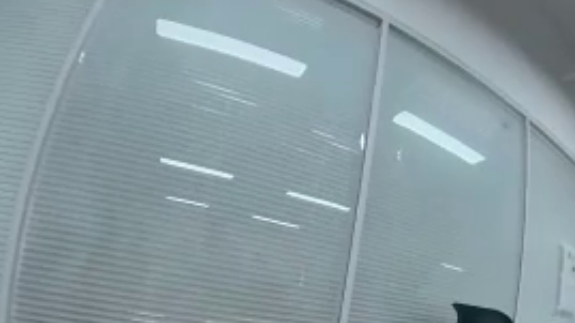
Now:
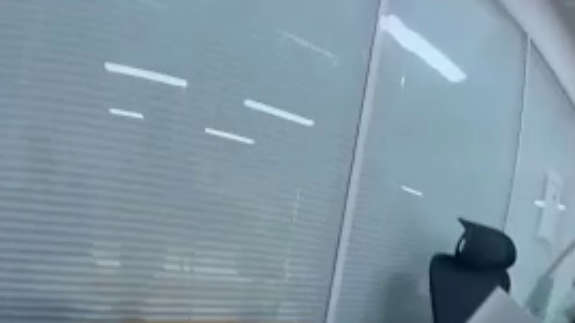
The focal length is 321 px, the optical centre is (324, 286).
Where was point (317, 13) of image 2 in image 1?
[314, 131]
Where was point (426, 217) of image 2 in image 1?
[430, 298]
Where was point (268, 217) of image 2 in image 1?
[273, 306]
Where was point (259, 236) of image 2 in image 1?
[265, 322]
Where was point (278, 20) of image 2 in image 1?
[281, 140]
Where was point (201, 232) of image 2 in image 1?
[216, 318]
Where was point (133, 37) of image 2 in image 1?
[164, 162]
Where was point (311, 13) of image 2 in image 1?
[309, 132]
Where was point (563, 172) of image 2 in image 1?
out of view
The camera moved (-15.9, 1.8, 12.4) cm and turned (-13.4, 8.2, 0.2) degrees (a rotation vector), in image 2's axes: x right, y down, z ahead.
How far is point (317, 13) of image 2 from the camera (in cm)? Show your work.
Same point in image 1: (314, 131)
Lens distortion: too large to triangulate
Depth by eye ~ 78.6 cm
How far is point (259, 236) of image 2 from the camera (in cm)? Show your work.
Same point in image 1: (265, 322)
Lens distortion: small
Without the rotation = (265, 322) rotated by (13.4, -8.2, -0.2) degrees = (216, 247)
Disparity in x = 216 - 259 = -43 px
Pixels from centre = 216 - 324 = -108 px
Depth = (focal length * move right - pixels from centre * move ahead) / disparity = (321 * (-15.9) - (-108) * 12.4) / (-43) = (-5103.9 - (-1339.2)) / (-43) = -3764.7 / (-43) = 87.6 cm
